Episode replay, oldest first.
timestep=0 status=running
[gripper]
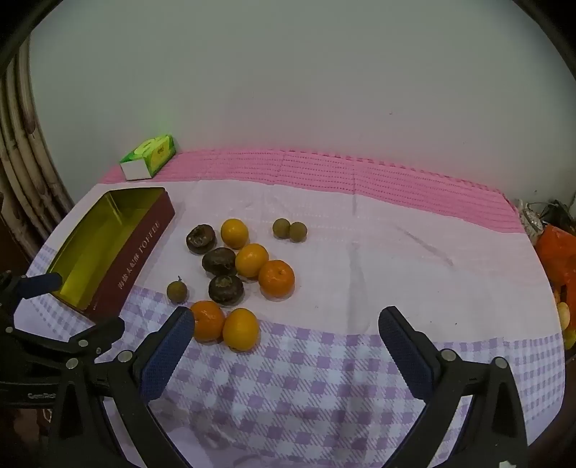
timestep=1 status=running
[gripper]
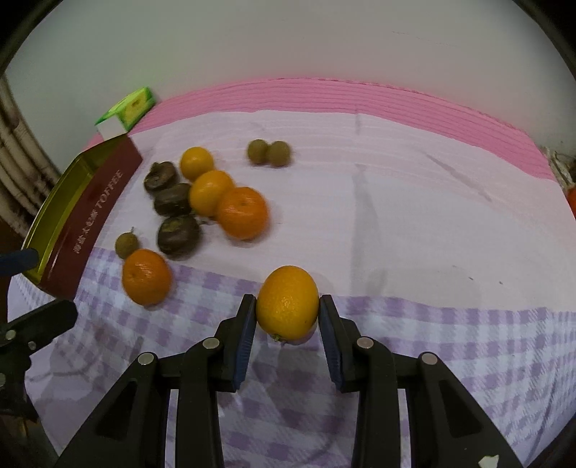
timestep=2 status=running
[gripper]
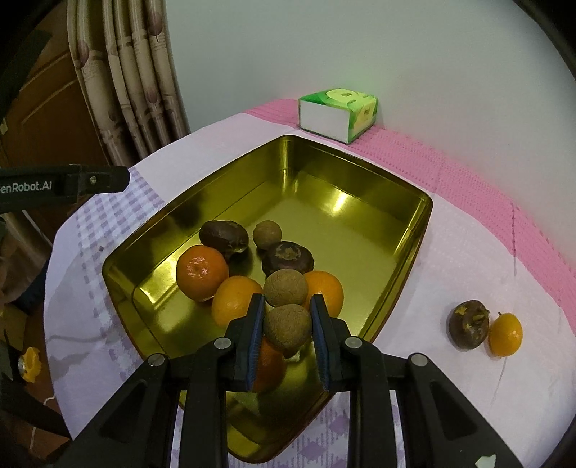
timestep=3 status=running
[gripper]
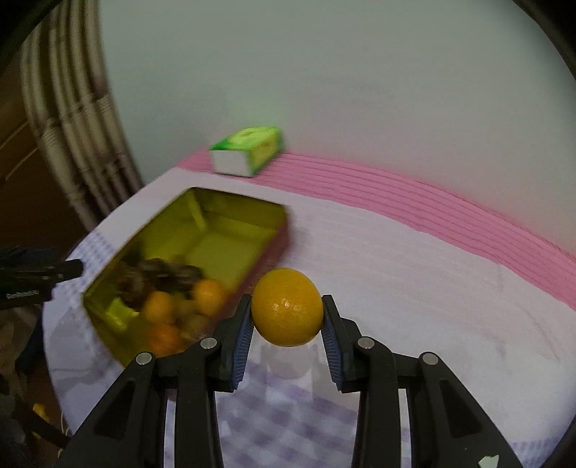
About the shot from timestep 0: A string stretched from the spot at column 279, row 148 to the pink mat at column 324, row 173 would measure 137 mm.
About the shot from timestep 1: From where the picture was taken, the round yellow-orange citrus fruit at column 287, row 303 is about 104 mm away.
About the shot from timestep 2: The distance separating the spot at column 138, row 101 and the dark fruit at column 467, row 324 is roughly 1181 mm.
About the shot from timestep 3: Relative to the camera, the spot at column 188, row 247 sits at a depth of 287 mm.
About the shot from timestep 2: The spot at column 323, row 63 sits 344 mm from the camera.
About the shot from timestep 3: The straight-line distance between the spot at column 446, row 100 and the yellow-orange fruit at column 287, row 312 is 397 mm.
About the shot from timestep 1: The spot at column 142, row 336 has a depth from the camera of 134 mm.
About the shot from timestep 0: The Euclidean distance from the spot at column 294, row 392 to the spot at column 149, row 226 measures 285 mm.
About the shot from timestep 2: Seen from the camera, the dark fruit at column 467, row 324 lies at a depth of 121 mm.
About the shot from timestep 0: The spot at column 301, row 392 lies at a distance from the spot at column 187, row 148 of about 594 mm.
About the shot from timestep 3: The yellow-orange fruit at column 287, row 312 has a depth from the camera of 95 mm.
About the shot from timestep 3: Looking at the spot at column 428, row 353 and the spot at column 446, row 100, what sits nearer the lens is the spot at column 428, row 353.
